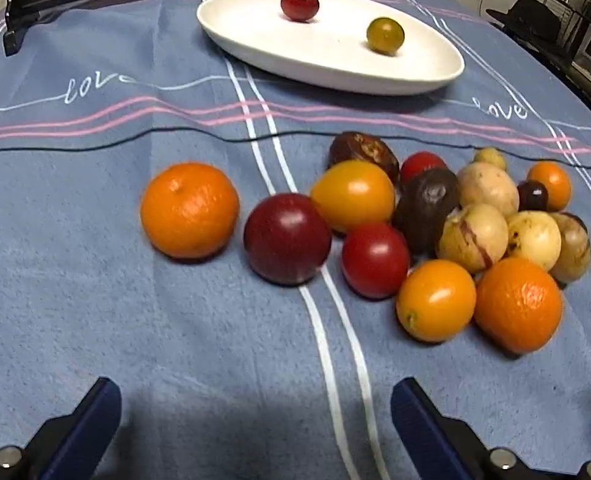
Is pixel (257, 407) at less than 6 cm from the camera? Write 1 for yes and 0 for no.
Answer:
0
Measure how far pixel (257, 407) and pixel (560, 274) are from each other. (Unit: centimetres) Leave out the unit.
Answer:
18.5
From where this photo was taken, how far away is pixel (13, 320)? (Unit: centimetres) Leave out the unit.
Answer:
12.9
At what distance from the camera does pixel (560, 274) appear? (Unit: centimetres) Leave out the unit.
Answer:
18.2
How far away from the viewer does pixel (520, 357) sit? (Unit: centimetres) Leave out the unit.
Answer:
16.0
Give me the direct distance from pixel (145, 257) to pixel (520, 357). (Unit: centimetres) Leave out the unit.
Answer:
19.1
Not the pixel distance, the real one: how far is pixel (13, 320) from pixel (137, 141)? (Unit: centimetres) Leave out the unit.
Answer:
12.8
